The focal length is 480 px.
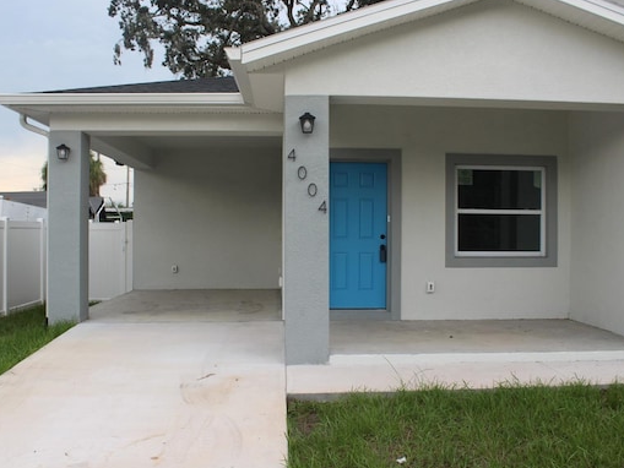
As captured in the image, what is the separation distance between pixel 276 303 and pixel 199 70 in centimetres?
1271

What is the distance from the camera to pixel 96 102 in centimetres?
616

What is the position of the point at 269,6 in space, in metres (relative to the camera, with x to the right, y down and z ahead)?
(-1.59, -8.41, 17.64)

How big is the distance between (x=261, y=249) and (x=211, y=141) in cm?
266

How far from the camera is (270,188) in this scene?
1056cm

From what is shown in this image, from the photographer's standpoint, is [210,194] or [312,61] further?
[210,194]

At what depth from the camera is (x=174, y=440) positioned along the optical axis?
340 centimetres

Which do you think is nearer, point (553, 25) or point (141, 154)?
point (553, 25)

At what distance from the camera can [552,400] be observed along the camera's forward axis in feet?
13.0

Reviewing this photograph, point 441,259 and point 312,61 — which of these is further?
point 441,259

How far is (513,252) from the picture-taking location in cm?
719

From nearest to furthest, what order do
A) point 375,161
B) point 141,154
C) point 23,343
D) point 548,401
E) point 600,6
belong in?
point 548,401, point 600,6, point 23,343, point 375,161, point 141,154

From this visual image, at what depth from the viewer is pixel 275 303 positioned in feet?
28.7

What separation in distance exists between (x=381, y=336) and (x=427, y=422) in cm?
247

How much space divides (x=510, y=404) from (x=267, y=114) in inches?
182

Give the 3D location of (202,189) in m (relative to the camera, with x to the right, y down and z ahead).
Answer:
(-2.39, -0.98, 10.51)

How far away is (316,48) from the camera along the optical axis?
15.9ft

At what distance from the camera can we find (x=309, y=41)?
466 centimetres

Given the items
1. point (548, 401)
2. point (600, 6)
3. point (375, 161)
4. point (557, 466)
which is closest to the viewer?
point (557, 466)

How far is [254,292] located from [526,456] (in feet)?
24.2

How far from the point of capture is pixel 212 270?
413 inches

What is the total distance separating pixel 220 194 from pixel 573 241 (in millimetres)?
6848

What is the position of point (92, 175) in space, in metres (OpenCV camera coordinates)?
(-14.44, -3.84, 31.45)
